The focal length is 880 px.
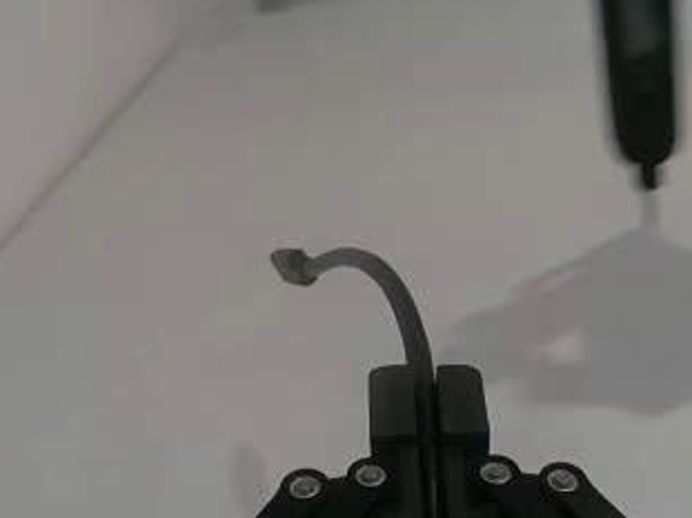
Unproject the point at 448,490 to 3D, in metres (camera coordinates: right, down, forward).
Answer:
(0.018, 0.040, 0.150)

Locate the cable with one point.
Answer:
[403,299]

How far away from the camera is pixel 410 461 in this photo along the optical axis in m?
0.155

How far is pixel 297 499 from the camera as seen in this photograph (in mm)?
148

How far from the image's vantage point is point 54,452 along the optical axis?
0.449 meters

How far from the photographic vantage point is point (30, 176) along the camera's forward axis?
26.93 inches

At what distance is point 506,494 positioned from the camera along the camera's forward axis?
0.145m

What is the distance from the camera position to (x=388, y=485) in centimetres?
15.0

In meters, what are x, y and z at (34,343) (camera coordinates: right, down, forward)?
(-0.187, 0.051, 0.535)

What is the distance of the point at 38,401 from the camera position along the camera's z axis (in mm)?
488

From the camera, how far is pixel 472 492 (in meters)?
0.149
